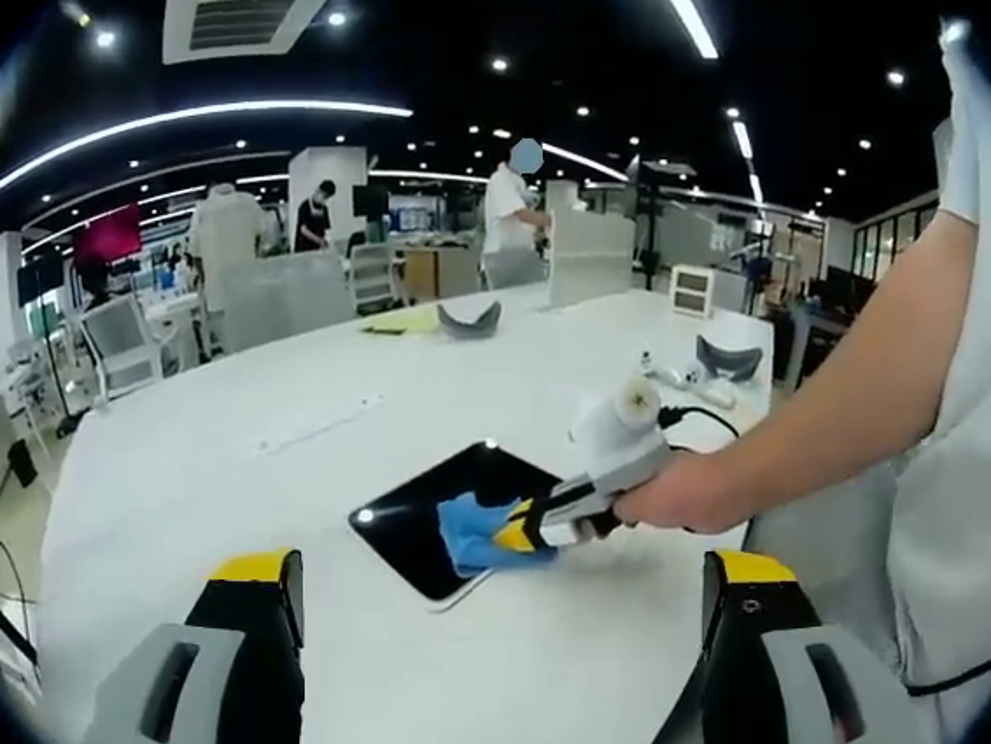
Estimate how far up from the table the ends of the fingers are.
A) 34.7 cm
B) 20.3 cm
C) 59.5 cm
B)
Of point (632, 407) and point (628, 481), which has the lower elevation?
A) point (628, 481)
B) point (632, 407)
A)
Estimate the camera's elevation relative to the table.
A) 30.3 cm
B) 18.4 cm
A)
